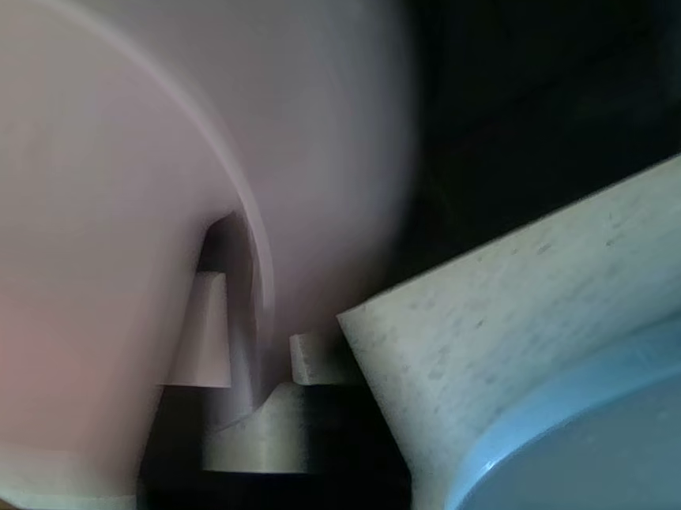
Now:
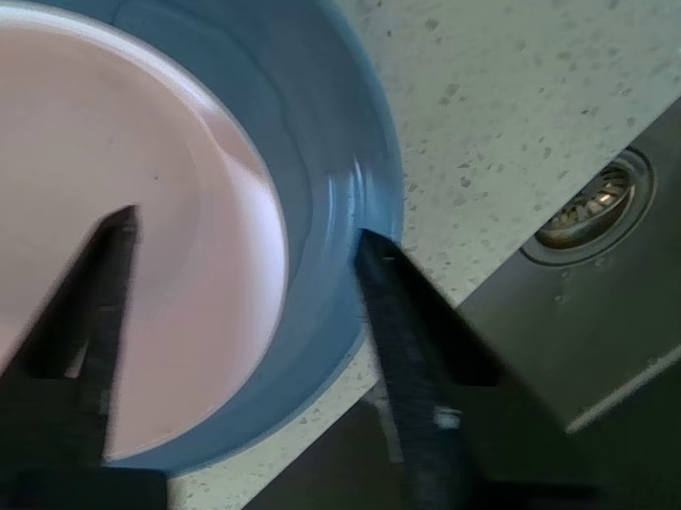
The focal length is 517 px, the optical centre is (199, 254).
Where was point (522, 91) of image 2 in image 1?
out of view
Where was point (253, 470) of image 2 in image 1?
out of view
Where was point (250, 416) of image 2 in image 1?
out of view
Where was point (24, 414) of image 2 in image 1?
on the gripper
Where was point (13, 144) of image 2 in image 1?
out of view
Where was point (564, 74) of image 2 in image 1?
out of view
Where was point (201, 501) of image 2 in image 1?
out of view
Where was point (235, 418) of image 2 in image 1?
out of view
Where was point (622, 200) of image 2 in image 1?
out of view
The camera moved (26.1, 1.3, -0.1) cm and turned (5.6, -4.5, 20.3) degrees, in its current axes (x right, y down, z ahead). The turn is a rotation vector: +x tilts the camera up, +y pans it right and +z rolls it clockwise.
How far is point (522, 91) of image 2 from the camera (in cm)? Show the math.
In image 1: out of view, so can't triangulate
Estimated depth: about 17.1 cm
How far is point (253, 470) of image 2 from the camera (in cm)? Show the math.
In image 1: out of view, so can't triangulate
Estimated depth: about 25.2 cm
